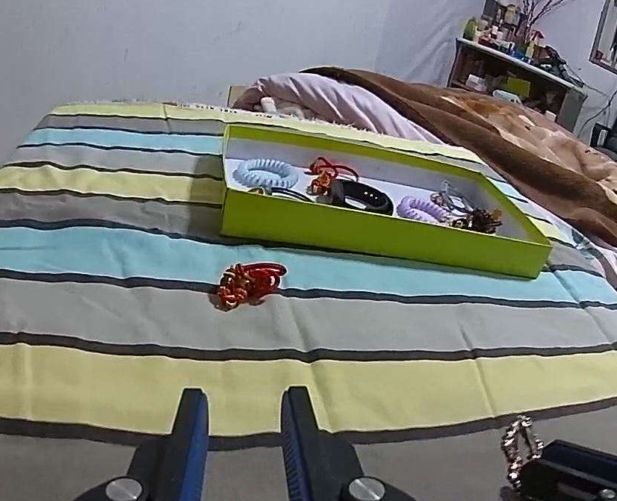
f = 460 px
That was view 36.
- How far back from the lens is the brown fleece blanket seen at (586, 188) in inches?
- 31.7 inches
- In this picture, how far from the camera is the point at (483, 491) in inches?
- 7.0 inches
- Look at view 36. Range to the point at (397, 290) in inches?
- 11.8 inches
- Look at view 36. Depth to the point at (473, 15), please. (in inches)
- 91.6 inches
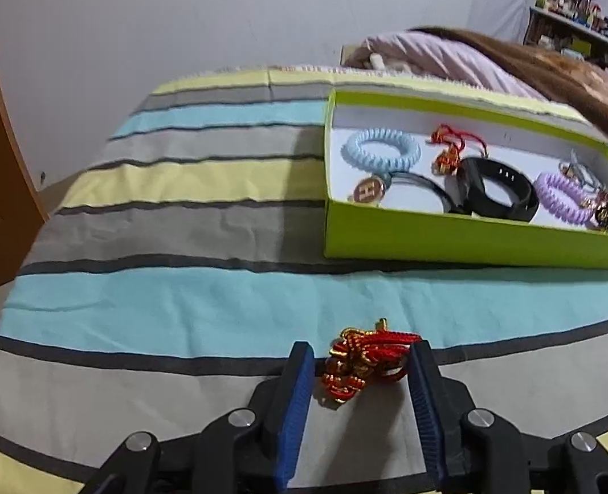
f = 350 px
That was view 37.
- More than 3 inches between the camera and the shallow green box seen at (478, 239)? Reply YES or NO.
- YES
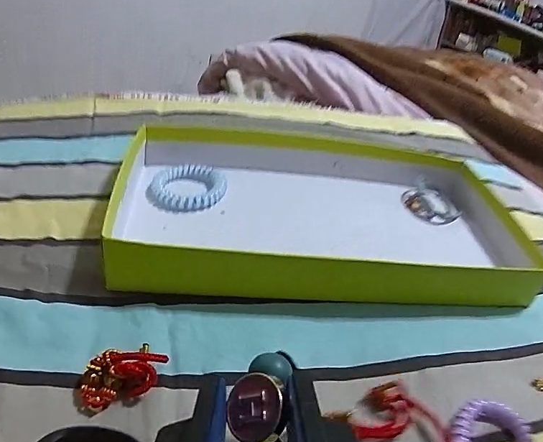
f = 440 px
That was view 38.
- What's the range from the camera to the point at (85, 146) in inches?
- 13.8 inches
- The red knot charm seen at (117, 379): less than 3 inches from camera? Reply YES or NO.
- NO
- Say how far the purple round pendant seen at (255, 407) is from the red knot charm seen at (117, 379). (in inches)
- 3.6 inches
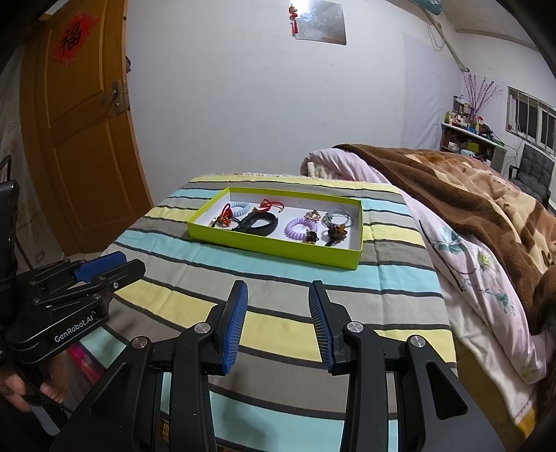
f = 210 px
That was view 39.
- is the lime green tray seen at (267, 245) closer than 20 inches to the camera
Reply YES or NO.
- YES
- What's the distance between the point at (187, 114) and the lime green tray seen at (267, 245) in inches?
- 49.1 inches
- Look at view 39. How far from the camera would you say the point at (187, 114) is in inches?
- 43.9 inches
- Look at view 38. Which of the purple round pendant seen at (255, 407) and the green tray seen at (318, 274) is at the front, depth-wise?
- the purple round pendant
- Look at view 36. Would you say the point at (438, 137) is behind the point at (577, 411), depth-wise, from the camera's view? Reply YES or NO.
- YES
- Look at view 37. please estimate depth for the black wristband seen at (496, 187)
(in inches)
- 8.5 inches
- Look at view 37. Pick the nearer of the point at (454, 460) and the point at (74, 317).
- the point at (454, 460)
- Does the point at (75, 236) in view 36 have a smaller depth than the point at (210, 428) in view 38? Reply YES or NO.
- NO
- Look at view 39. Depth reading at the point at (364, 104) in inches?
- 51.6 inches
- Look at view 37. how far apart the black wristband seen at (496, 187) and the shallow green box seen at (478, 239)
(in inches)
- 3.5 inches
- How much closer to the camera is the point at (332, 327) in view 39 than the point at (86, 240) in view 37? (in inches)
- 3.8 inches
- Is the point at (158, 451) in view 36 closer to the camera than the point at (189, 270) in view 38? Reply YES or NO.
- YES
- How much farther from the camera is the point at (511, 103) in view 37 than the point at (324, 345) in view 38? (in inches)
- 5.4 inches
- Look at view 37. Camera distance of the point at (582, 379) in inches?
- 4.6 inches
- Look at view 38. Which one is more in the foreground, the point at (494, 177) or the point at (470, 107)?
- the point at (494, 177)
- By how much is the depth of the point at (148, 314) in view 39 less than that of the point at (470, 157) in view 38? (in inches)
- 9.4 inches
